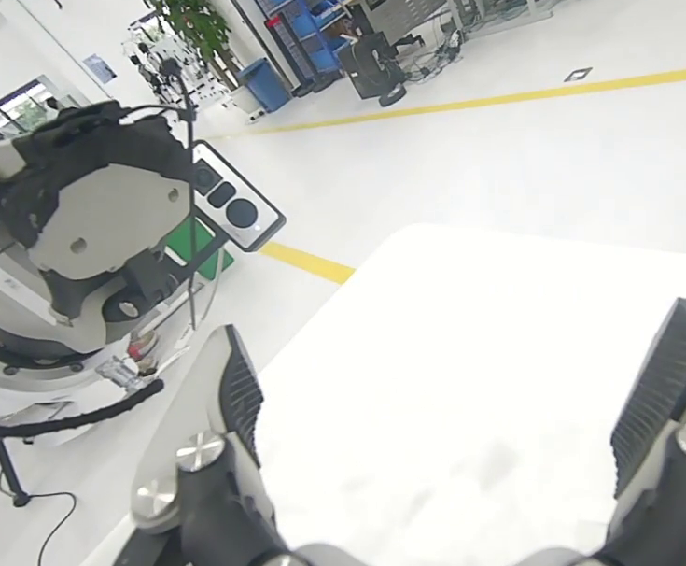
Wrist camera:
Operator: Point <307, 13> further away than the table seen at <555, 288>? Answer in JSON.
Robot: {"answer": true}
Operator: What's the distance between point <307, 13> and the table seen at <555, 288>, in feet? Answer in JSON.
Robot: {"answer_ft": 16.0}
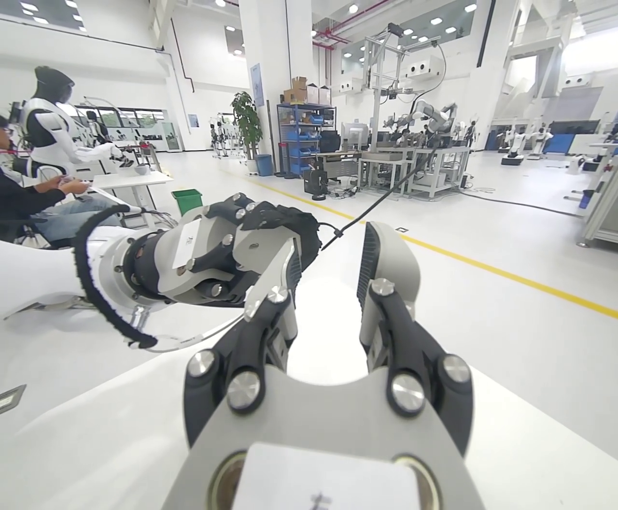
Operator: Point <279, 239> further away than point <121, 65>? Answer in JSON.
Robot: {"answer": false}
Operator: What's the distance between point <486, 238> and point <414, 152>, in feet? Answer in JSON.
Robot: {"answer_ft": 6.6}
